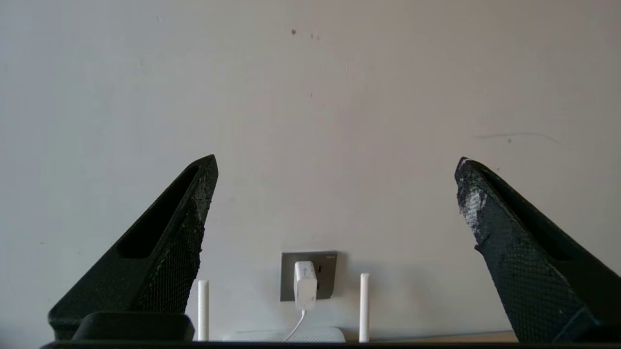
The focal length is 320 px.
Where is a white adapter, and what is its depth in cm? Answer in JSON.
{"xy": [304, 280], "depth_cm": 48.1}
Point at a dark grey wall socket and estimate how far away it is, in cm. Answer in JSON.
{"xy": [322, 258], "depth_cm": 49.6}
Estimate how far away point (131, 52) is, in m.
0.383
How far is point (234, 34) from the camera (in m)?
0.387
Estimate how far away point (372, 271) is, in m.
0.512
